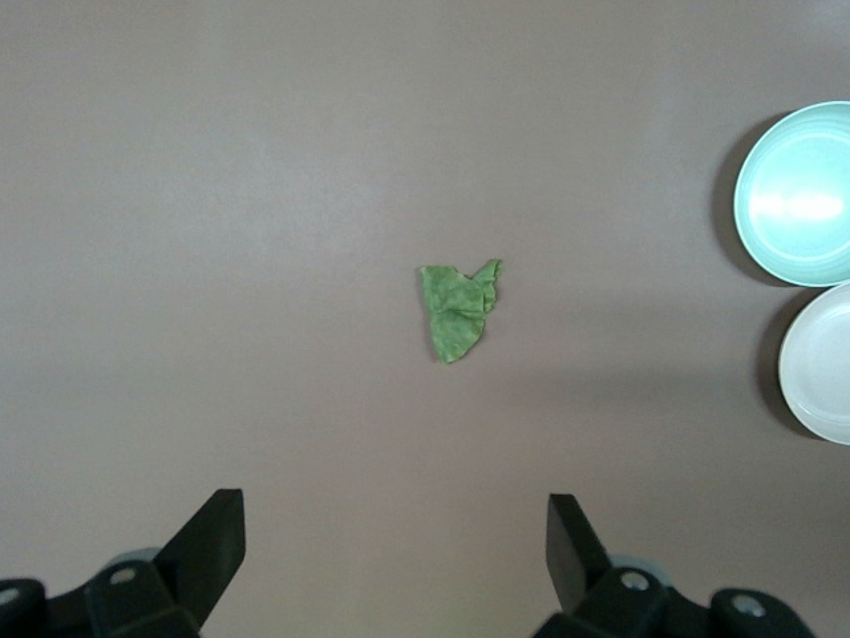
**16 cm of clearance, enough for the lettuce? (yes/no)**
yes

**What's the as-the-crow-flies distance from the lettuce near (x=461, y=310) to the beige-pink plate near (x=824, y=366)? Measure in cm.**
43.3

